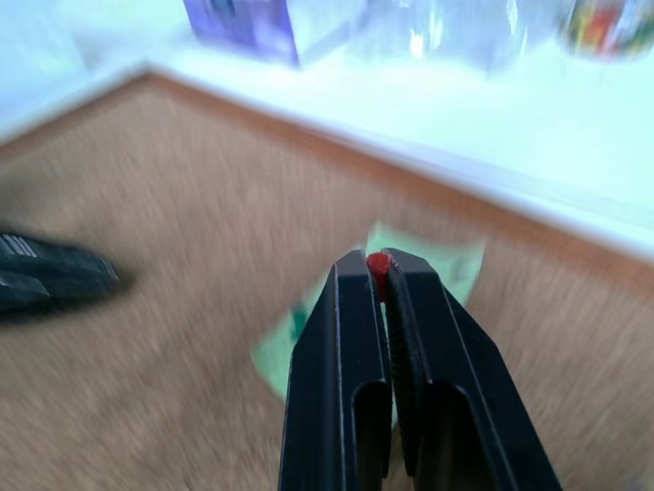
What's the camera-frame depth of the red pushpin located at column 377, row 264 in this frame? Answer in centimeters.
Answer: About 8.8cm.
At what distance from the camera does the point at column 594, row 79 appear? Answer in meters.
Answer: About 0.261m.
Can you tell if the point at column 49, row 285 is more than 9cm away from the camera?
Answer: Yes.
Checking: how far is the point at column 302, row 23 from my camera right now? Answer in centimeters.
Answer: About 28.1cm.
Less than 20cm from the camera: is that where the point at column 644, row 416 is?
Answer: Yes.
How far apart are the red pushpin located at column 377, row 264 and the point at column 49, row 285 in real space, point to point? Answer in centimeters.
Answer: About 11.5cm.
